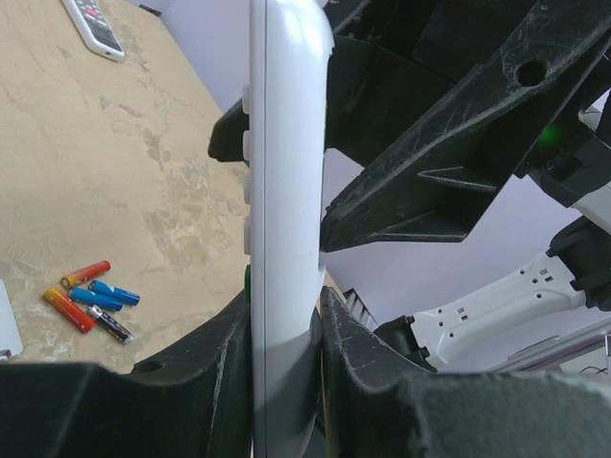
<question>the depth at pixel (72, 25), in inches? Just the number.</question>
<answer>19.9</answer>
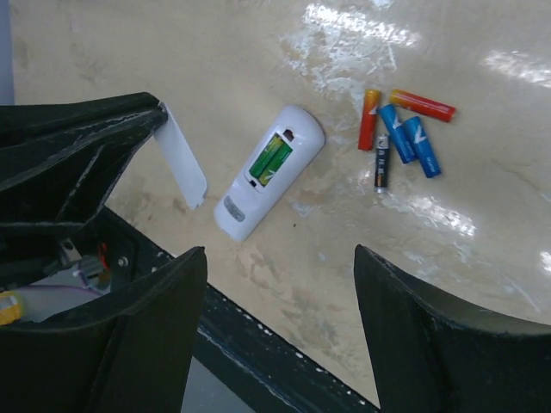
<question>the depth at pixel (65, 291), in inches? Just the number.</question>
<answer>23.8</answer>
